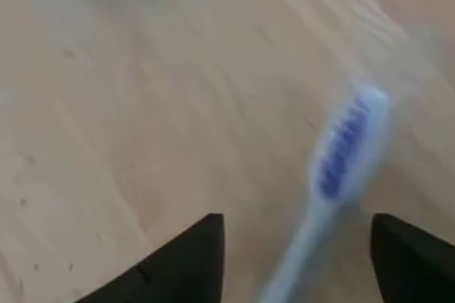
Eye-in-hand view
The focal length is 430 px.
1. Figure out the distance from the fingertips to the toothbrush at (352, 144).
Roughly 2.6 cm.
